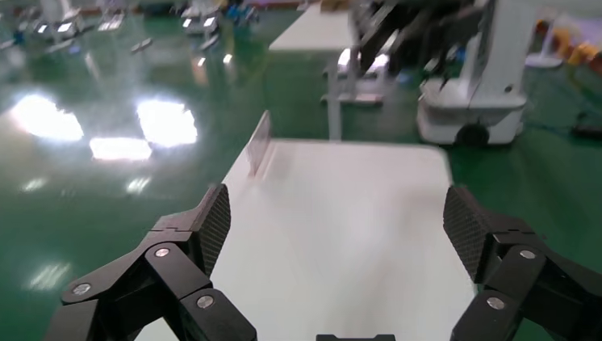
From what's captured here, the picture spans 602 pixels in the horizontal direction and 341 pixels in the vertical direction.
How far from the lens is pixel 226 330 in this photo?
0.258 ft

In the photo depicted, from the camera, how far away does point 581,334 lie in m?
0.093

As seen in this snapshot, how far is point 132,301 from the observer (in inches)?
4.00

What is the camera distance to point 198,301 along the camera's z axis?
88 mm

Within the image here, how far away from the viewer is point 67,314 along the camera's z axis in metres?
0.085
